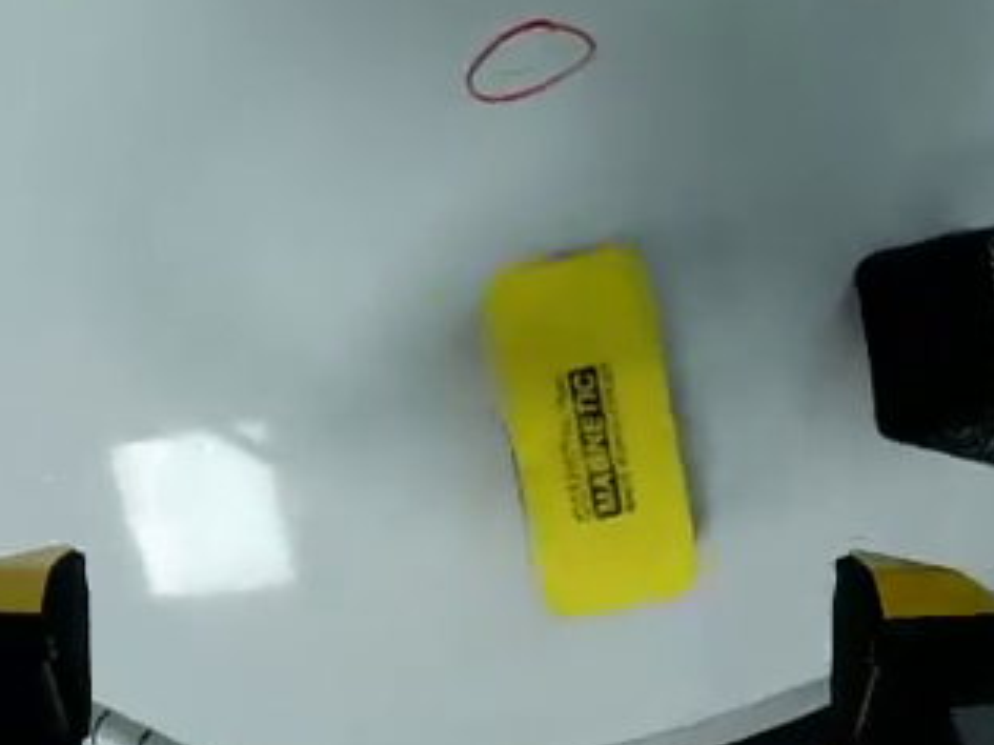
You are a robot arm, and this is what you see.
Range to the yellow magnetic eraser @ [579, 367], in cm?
Looks like 19.1 cm.
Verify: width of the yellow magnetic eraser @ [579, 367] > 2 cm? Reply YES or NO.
YES.
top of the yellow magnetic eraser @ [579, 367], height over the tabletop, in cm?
It reaches 2.6 cm.
